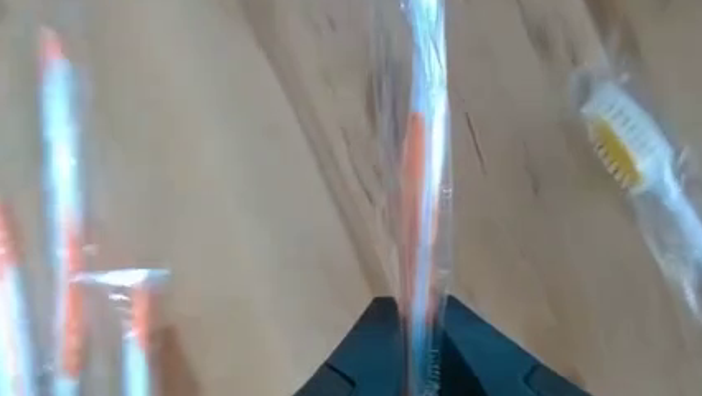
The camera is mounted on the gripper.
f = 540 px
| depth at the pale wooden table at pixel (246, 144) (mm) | 178 |
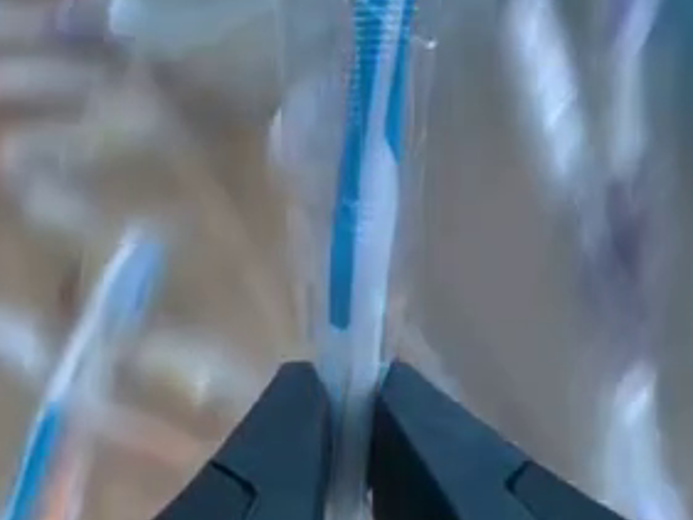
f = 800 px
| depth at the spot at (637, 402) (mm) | 256 |
